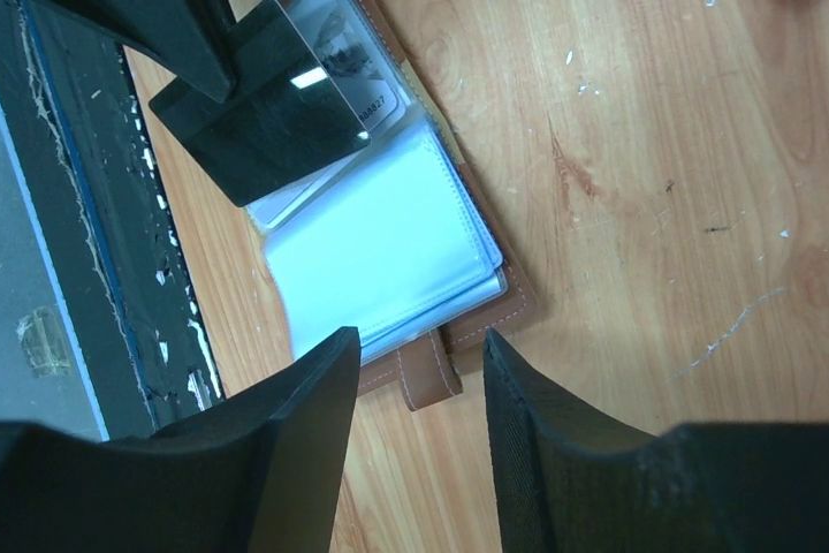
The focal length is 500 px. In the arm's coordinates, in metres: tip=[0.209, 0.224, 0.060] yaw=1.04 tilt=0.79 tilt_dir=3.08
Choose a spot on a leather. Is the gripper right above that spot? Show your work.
Leather: pixel (425, 375)
Spot straight below the gripper: (449, 318)
Gap right in the picture ≈ -0.010 m
Gap up in the picture ≈ -0.022 m
Picture right, in the arm's axes = (cos(yaw), sin(yaw)) = (cos(1.04), sin(1.04)) = (0.506, 0.862)
Picture up, in the arm's axes = (-sin(yaw), cos(yaw)) = (-0.862, 0.506)
Move = gap right * picture right + gap up * picture up = -0.010 * (0.506, 0.862) + (-0.022) * (-0.862, 0.506) = (0.014, -0.020) m
Target = tip + move = (0.209, 0.224) + (0.014, -0.020) = (0.223, 0.204) m
Distance to move = sqrt(0.014^2 + (-0.020)^2) = 0.024 m
Lined up (within 0.02 m)? 0.024 >= 0.02, so no
